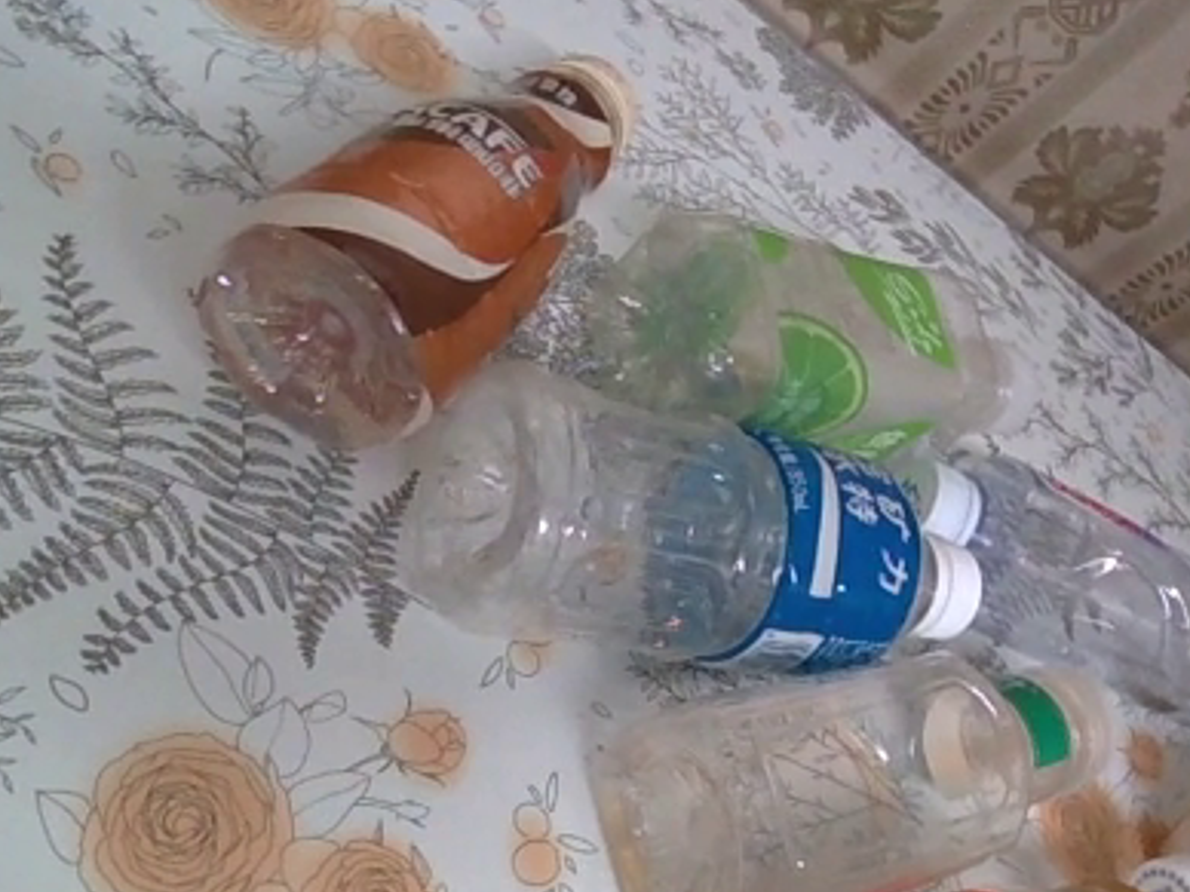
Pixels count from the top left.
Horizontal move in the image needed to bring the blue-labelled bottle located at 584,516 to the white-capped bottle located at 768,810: right.
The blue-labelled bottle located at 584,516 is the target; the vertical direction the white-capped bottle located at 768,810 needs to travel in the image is up.
